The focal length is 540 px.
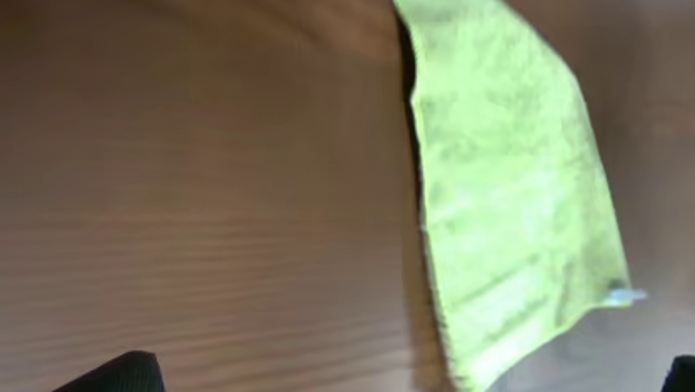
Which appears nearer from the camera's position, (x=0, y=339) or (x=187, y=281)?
(x=0, y=339)

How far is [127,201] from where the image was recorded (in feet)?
0.693

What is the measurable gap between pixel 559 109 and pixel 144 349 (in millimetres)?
326

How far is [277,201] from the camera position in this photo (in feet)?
0.838

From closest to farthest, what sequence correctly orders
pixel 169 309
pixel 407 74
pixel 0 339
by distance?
pixel 0 339
pixel 169 309
pixel 407 74

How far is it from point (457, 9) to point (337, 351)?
21.3 centimetres

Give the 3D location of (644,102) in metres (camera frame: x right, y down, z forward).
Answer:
(0.331, -0.104, 0.571)

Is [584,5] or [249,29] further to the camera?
[584,5]

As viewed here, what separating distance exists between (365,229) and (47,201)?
151 mm

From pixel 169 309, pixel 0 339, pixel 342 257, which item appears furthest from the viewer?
pixel 342 257

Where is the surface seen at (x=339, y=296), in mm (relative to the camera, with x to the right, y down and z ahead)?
(-4, 52, 284)

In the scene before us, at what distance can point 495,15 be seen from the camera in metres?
0.349

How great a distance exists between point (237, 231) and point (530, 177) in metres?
0.248

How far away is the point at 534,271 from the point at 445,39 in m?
0.197

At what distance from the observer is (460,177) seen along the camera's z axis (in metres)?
0.347

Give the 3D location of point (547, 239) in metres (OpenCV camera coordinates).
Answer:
(0.162, 0.035, 0.425)

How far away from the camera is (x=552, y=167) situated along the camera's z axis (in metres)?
0.414

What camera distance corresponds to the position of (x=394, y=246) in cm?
30.9

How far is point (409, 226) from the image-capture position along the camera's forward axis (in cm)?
31.8

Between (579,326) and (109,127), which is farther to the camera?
(579,326)

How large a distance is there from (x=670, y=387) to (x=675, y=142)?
0.686m

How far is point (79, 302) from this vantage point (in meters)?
0.202

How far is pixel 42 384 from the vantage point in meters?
0.195
